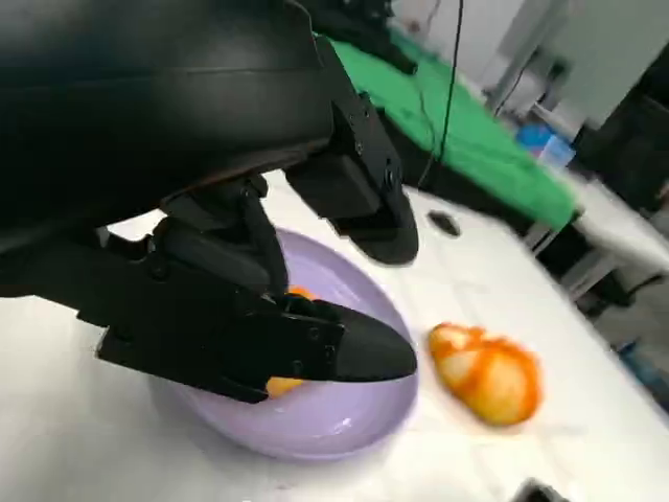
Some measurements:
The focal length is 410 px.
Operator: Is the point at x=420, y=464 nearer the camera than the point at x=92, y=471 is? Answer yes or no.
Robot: No.
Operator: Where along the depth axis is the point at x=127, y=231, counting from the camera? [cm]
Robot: Roughly 32.0cm.
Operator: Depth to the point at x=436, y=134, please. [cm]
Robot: Roughly 60.7cm.
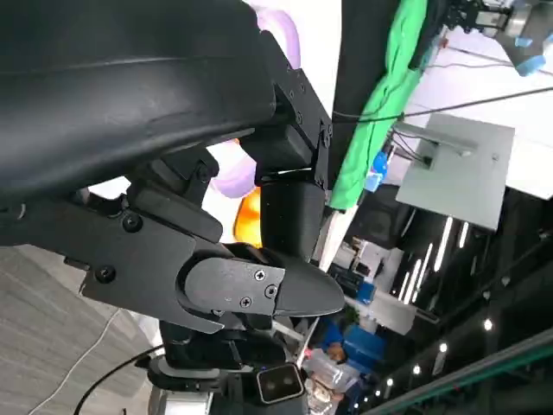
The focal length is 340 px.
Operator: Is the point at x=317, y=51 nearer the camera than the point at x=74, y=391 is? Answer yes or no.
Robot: Yes.
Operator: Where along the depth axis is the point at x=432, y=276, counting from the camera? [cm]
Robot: Roughly 456.3cm.
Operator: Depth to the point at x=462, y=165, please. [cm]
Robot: Roughly 116.5cm.
